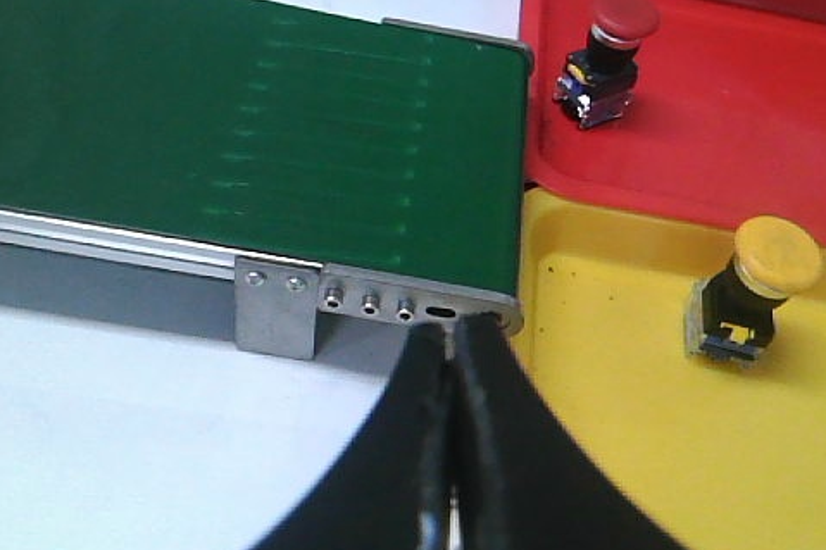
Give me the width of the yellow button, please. approx. 0.036 metres
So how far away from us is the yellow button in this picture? approx. 0.355 metres
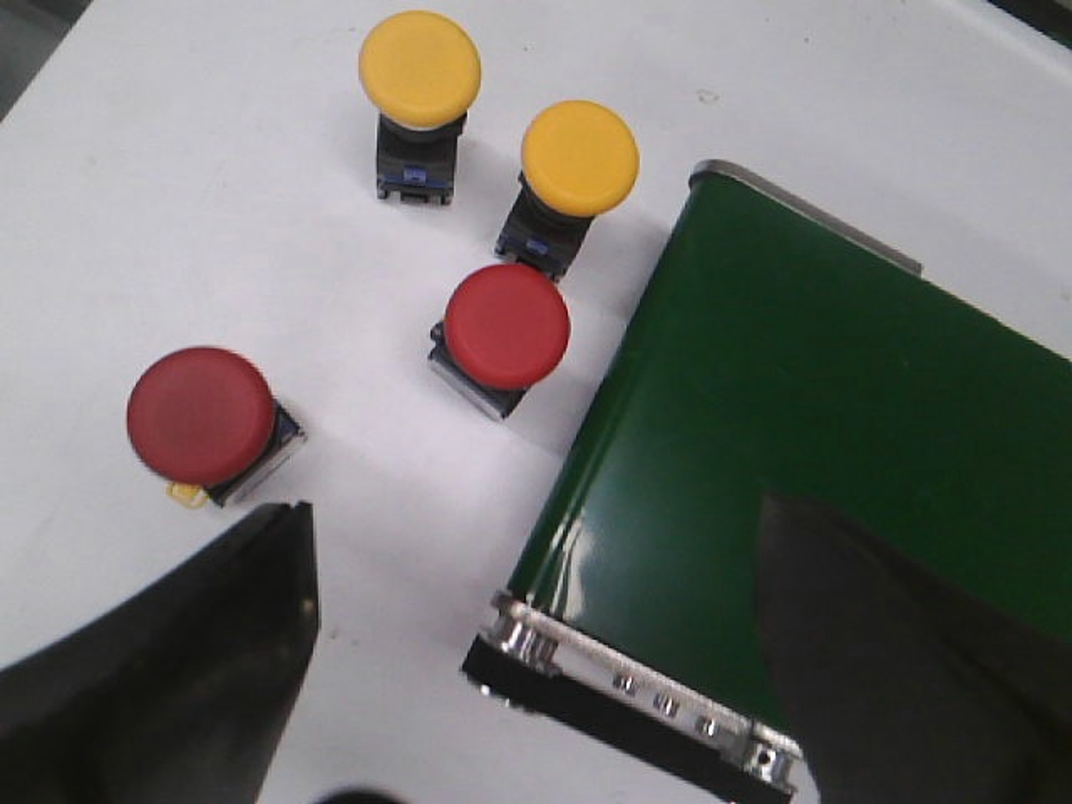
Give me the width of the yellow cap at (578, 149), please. approx. 0.037 metres
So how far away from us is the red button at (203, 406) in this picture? approx. 0.229 metres
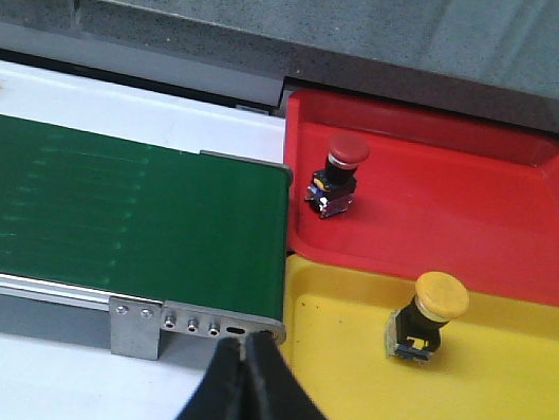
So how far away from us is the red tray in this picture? approx. 0.552 metres
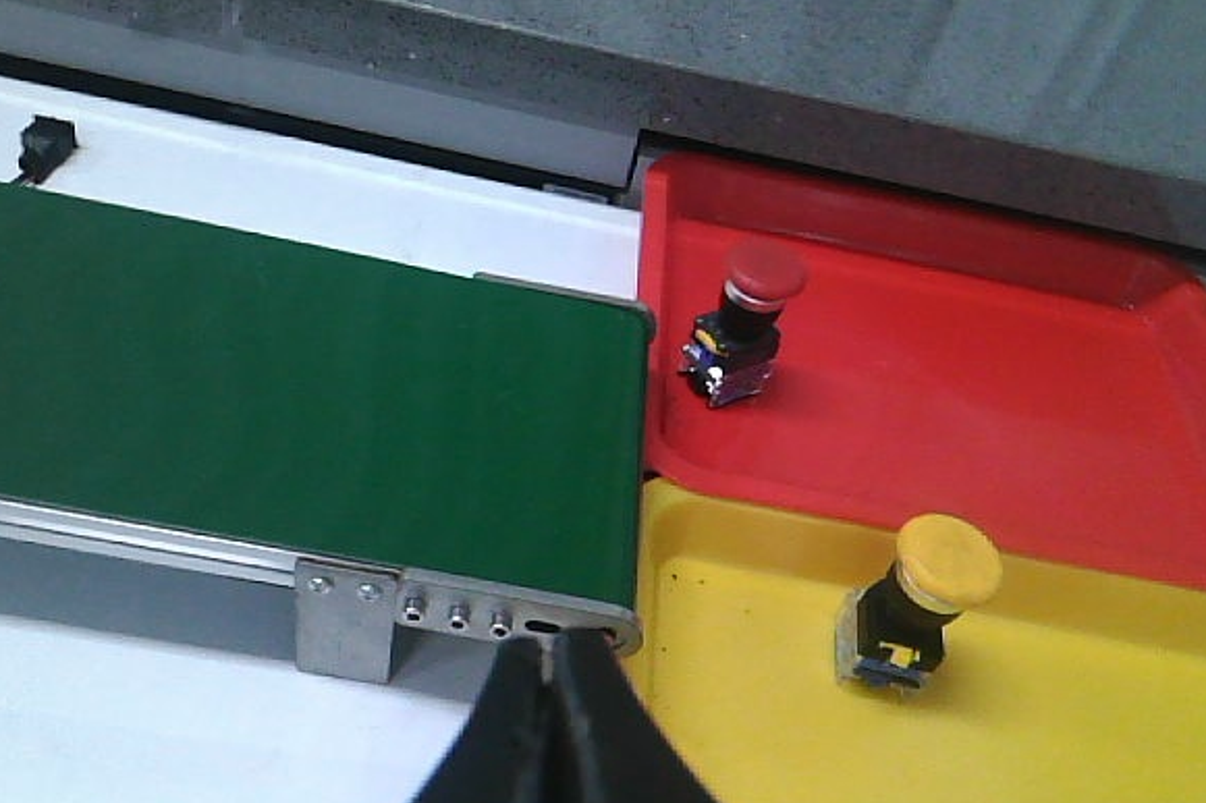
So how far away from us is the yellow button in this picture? approx. 0.357 metres
